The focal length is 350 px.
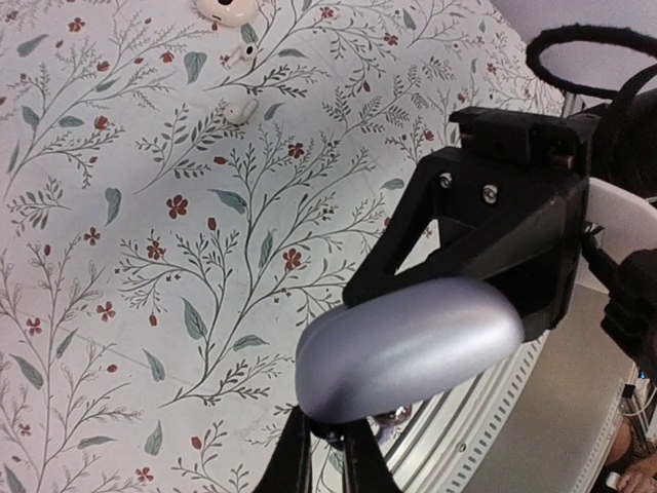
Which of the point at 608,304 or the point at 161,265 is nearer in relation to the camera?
the point at 608,304

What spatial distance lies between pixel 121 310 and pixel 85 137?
0.440ft

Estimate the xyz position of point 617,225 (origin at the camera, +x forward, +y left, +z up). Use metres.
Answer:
(0.104, -0.114, 0.006)

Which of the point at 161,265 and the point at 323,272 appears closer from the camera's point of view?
the point at 161,265

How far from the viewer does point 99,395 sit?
20.3 centimetres

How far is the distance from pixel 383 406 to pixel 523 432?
1.382 feet

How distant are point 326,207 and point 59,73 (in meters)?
0.259

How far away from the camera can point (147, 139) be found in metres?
0.235

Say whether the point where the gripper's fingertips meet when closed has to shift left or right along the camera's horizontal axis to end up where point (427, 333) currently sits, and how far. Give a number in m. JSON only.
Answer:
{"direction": "right", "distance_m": 0.022}

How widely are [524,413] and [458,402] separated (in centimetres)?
12.9

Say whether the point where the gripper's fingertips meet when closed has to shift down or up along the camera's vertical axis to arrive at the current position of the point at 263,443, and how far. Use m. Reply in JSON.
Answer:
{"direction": "down", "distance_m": 0.108}

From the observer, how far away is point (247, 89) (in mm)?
268

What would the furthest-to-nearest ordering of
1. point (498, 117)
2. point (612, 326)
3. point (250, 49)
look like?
point (250, 49) > point (498, 117) > point (612, 326)

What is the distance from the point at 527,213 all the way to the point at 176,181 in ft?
0.750

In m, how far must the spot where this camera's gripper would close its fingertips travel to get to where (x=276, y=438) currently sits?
0.191

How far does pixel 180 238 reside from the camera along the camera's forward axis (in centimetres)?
23.9

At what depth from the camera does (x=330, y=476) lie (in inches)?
10.25

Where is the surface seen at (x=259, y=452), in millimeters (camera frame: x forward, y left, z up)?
(242, 53, -168)

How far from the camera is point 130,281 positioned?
0.730ft

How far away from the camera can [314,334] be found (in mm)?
82

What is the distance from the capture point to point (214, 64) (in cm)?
25.8

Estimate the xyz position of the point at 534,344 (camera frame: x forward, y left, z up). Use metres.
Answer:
(0.367, -0.258, -0.127)

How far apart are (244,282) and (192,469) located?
15.8 cm

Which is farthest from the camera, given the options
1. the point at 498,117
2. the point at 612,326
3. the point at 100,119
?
the point at 100,119

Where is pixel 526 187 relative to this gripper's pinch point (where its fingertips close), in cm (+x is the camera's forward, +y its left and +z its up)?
(1.0, -6.7, 7.0)

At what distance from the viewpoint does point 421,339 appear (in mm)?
72
